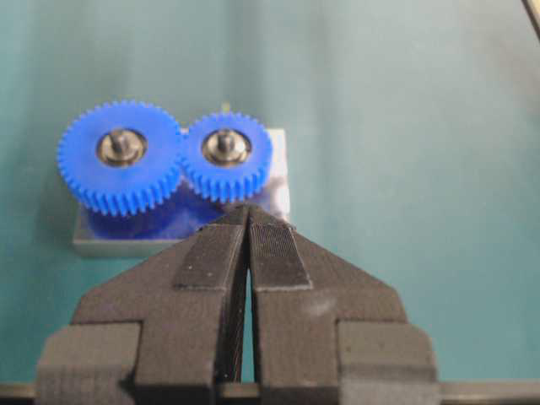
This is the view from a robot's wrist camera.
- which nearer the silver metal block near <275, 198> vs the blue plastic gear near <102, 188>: The blue plastic gear.
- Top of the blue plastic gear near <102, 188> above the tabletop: 6.6 cm.
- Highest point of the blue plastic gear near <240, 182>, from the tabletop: 6.8 cm.
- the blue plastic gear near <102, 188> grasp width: 8.0 cm.
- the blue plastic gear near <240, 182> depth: 34.7 cm.
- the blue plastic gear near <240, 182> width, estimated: 6.0 cm.
